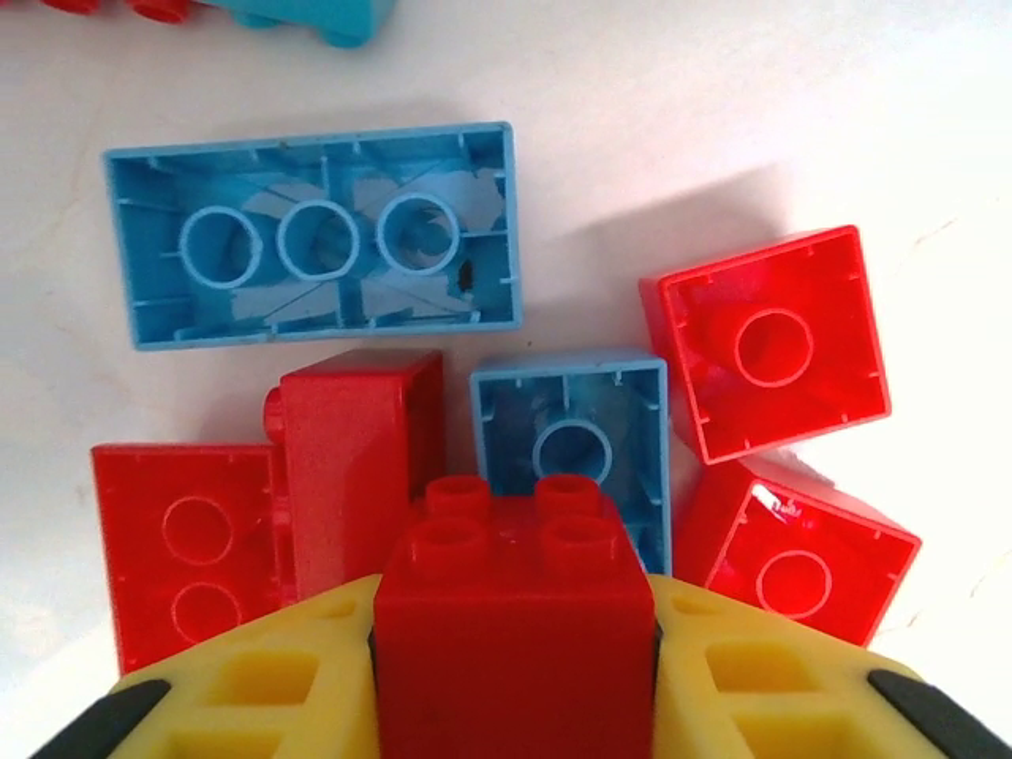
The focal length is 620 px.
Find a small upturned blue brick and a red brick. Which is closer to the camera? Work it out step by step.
Small upturned blue brick: at (570, 451), depth ~ 10.8 cm
Red brick: at (509, 577), depth ~ 6.9 cm
Comparison: 6.9 < 10.8
Closer: red brick
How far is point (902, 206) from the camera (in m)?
0.12
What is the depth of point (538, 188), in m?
0.12
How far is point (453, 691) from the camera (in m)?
0.07
